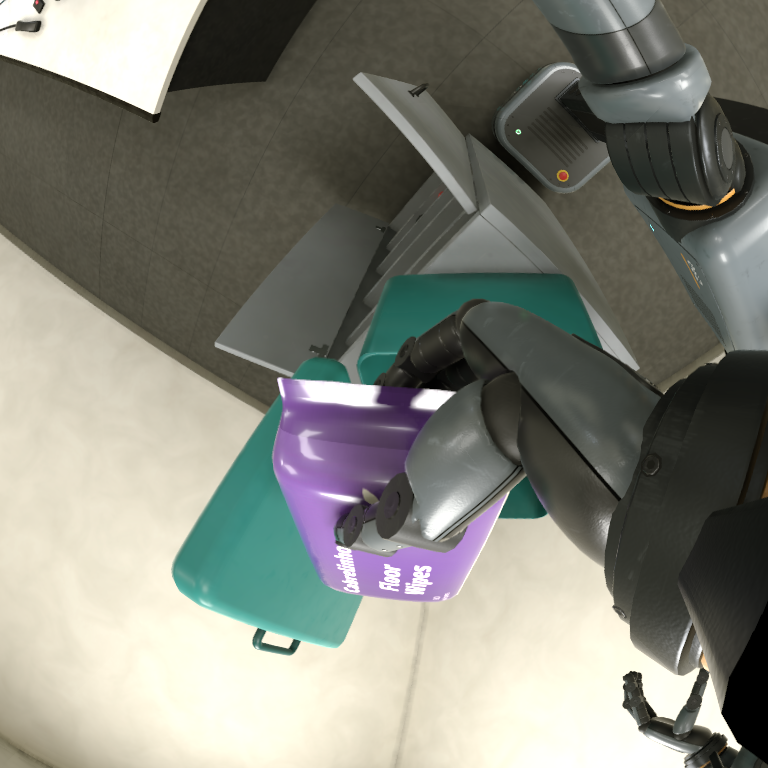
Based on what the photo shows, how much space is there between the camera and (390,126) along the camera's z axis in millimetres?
1268

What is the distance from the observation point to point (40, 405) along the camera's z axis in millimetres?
1689

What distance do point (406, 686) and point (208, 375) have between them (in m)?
3.031

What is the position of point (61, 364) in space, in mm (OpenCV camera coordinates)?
(-2406, -145, 1909)

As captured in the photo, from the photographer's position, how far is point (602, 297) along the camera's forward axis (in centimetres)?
72.4

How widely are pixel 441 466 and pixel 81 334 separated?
10.383 ft

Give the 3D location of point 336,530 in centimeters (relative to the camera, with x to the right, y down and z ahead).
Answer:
(-2.1, 6.6, 15.1)

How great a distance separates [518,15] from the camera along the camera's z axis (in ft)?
2.598

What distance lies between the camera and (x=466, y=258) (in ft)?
1.719

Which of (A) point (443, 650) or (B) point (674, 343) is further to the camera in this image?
(A) point (443, 650)

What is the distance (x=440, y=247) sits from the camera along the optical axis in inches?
28.92

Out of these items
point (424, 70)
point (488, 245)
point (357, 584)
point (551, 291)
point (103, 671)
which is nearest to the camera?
point (357, 584)

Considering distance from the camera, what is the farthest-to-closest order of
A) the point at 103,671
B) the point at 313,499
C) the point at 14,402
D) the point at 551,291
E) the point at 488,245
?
the point at 14,402 > the point at 103,671 > the point at 488,245 > the point at 551,291 > the point at 313,499

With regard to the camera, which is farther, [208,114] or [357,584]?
[208,114]

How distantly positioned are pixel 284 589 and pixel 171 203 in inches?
84.77

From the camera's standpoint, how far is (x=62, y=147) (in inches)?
52.57

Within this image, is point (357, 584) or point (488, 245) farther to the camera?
point (488, 245)

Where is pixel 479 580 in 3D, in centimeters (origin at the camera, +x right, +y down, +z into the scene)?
(73.7, 151.7, 241.8)

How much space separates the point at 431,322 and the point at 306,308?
61.6 cm

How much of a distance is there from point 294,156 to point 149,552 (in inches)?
95.66

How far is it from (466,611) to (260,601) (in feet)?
8.609

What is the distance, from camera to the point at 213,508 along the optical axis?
30.1 cm

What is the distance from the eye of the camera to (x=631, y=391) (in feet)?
0.201
